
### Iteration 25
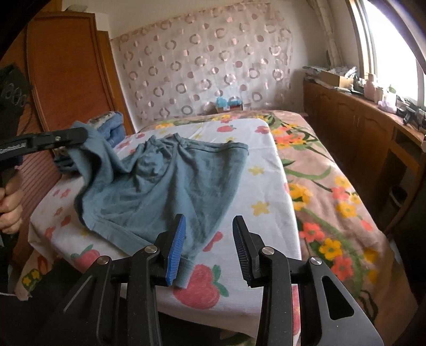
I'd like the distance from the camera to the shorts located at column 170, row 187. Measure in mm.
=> About 257 millimetres from the camera.
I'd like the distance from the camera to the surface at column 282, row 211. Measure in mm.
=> The depth is 186 millimetres.

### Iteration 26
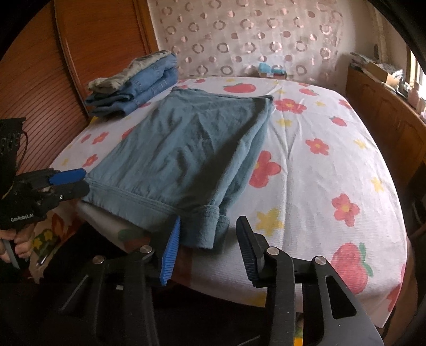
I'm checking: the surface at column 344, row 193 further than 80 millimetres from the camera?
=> yes
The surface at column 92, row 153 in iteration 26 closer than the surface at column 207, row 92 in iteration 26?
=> yes
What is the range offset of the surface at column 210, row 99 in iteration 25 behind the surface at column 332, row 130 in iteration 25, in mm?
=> Approximately 755 millimetres.
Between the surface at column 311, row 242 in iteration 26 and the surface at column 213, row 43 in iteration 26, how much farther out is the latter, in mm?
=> Depth difference is 1416 millimetres.
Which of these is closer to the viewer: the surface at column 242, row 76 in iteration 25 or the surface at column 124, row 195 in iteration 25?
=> The surface at column 124, row 195 in iteration 25, it seems.
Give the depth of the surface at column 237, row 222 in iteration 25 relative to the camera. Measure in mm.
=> Somewhere near 107 millimetres.
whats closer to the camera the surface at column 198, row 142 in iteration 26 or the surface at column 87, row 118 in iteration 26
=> Closer: the surface at column 198, row 142 in iteration 26
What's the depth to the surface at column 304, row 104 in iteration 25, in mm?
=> Depth: 1711 millimetres.
